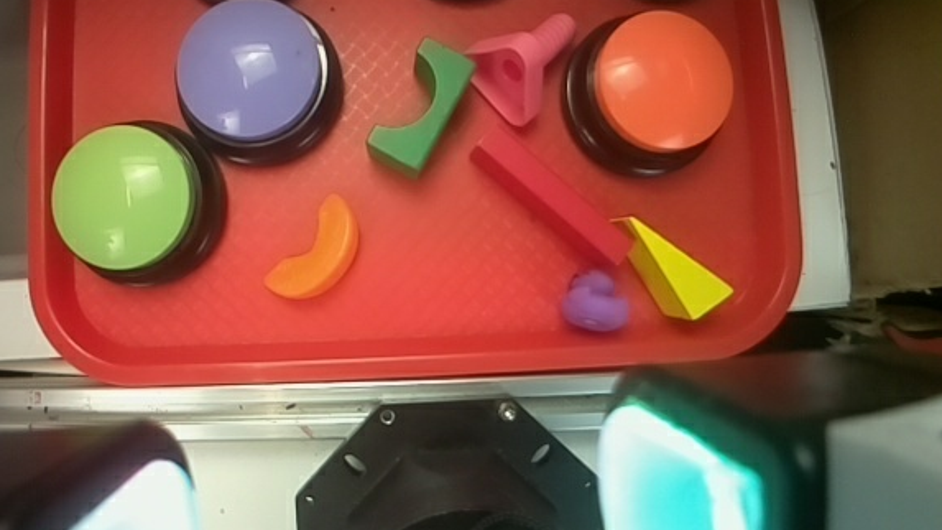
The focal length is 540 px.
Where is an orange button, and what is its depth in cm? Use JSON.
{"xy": [663, 69], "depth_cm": 26.4}
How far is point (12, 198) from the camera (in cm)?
29.4
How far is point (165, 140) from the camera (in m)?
0.259
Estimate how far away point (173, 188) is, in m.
0.256
